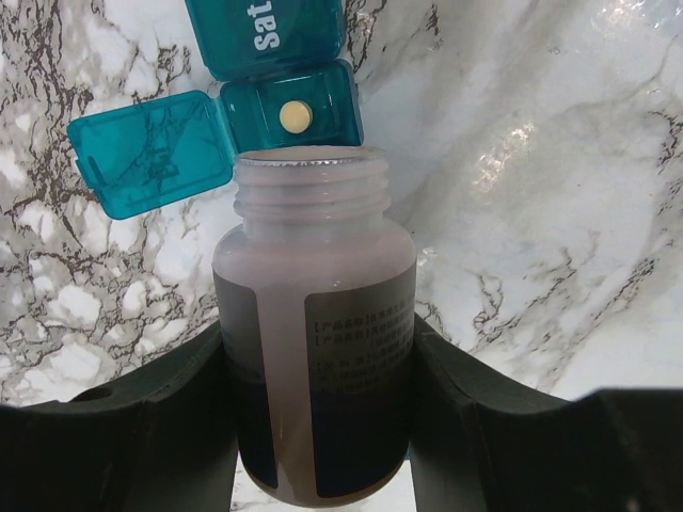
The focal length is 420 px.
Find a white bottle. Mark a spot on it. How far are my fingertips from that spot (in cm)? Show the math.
Where the fingertips would meet: at (326, 313), depth ≈ 14.9 cm
White bottle: at (314, 274), depth ≈ 8.3 cm
Forward = object depth - fingertip depth = 8.3 - 14.9 = -6.6 cm
Right of the fingertips ≈ 0.0 cm
Down from the fingertips ≈ -1.6 cm
Total distance = √(forward² + right² + down²) = √((-6.6)² + 0.0² + (-1.6)²) = 6.8 cm
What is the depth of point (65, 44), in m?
0.140
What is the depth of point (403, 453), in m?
0.113
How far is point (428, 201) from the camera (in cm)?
15.2
